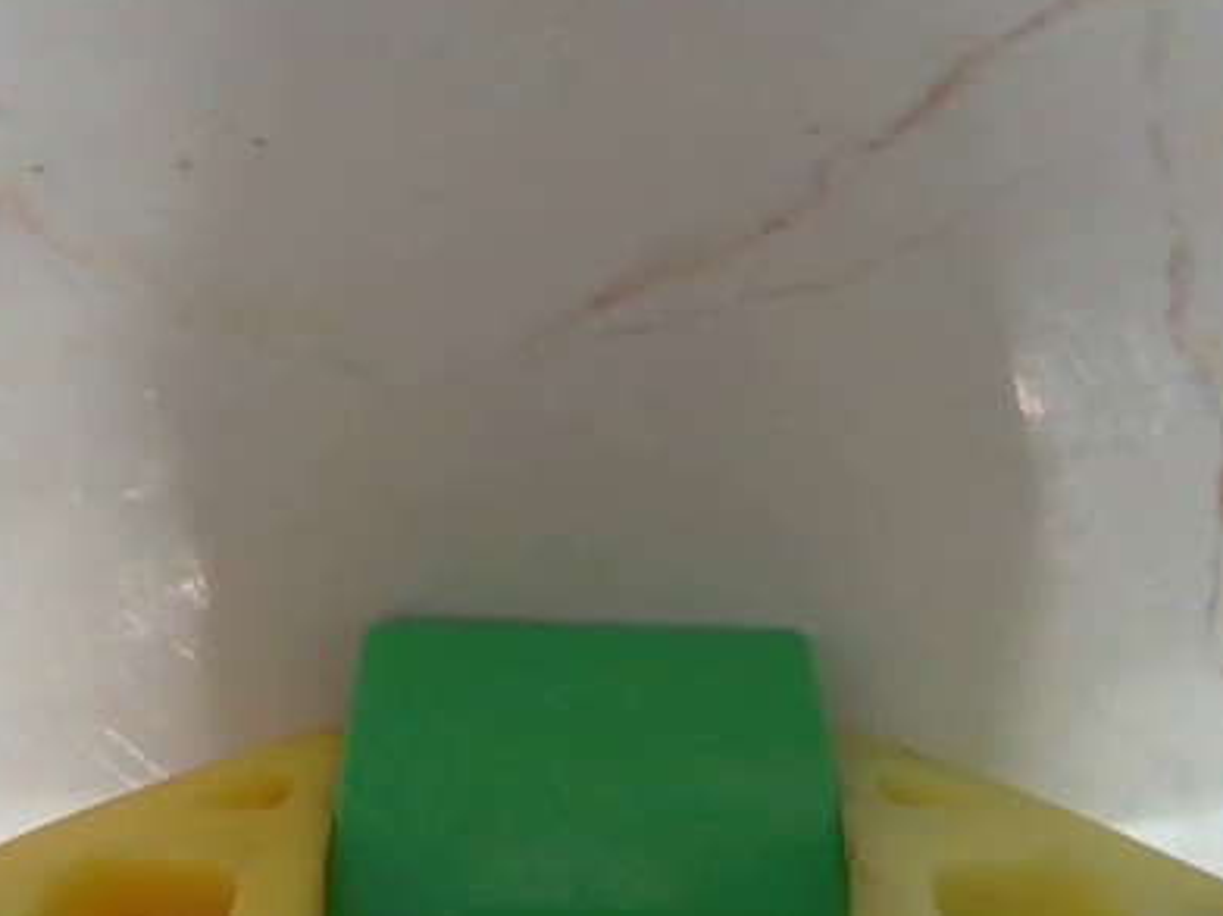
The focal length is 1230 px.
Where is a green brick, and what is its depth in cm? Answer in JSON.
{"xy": [586, 889], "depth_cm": 7.2}
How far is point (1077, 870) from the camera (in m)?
0.070
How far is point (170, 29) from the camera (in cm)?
7.2
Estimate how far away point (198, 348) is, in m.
0.081
